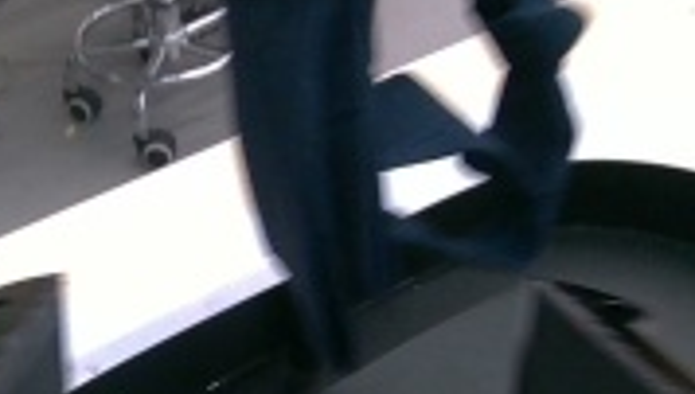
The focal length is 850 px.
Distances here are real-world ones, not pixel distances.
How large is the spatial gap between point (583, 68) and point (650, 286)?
149 mm

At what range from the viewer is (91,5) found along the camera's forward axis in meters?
1.902

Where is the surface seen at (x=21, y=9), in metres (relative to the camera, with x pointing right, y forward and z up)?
(-0.740, 1.898, 0.428)

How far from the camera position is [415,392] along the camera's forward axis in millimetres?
266

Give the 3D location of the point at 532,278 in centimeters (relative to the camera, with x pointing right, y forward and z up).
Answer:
(6.3, 30.4, -2.9)

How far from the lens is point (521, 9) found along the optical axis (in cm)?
18.0

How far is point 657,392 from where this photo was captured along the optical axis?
0.273ft

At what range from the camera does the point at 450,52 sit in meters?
0.465

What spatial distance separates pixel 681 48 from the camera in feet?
1.406

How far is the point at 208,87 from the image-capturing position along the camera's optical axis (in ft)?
5.279

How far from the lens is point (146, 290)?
319 millimetres

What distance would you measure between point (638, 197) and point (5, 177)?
130.6 centimetres

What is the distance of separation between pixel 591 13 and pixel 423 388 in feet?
0.929

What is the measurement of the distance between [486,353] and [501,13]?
0.132m

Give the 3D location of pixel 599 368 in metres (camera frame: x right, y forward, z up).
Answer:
(0.026, 0.093, -0.018)

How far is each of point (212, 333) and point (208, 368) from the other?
1.4cm

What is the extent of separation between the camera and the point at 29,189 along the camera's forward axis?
4.580ft
